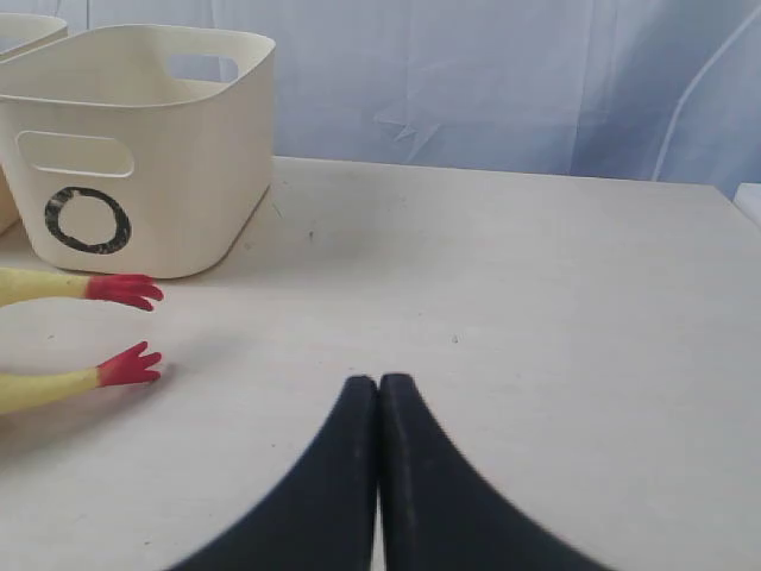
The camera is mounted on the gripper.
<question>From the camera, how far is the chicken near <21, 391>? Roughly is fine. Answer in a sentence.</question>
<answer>The depth of the chicken near <21, 391> is 13 in.</answer>
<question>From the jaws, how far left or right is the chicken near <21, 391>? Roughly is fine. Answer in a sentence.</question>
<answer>Centering the tool tip on the chicken near <21, 391> calls for a sideways translation of 8 in to the left.</answer>
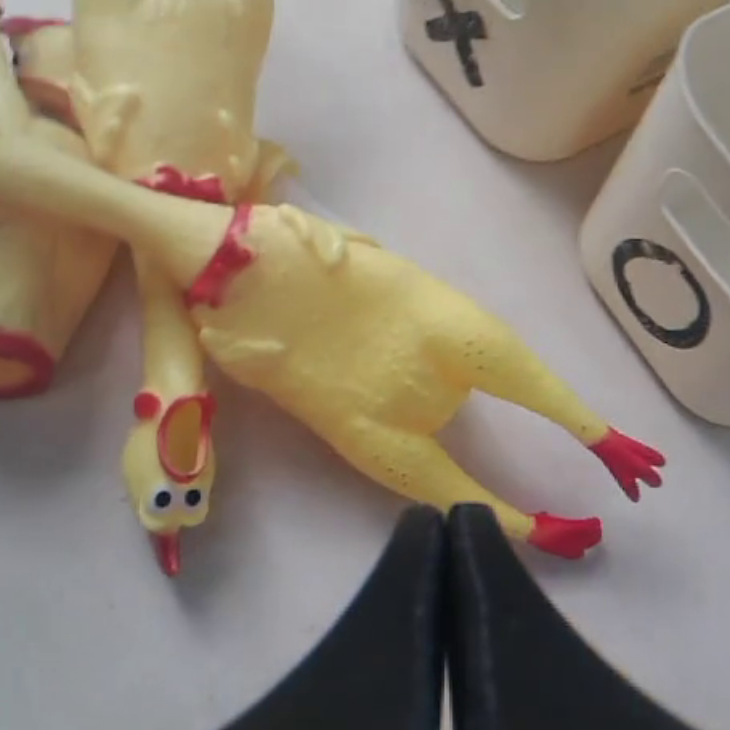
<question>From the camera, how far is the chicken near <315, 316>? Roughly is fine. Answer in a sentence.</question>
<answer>The depth of the chicken near <315, 316> is 13 in.</answer>
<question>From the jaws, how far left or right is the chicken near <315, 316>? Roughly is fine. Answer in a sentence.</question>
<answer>Centering the tool tip on the chicken near <315, 316> calls for a sideways translation of 2 in to the left.</answer>
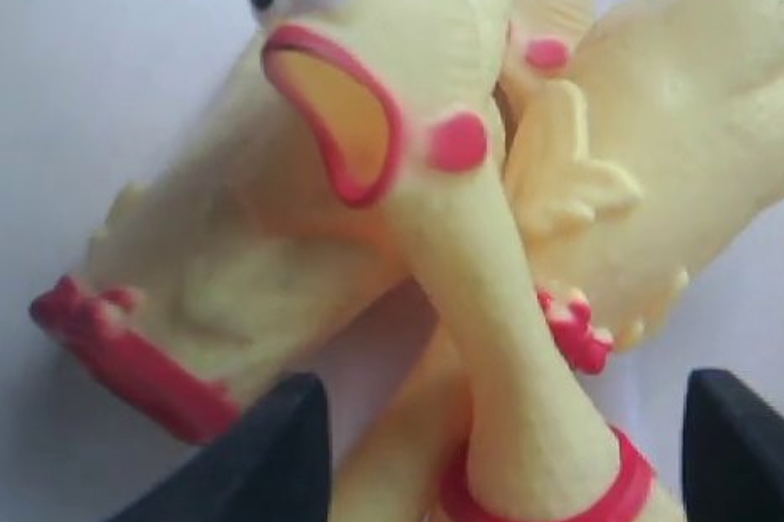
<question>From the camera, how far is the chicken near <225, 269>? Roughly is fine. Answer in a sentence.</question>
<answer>The depth of the chicken near <225, 269> is 7 in.</answer>
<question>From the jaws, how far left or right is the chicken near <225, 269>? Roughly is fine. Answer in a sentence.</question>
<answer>Centering the tool tip on the chicken near <225, 269> calls for a sideways translation of 2 in to the left.</answer>
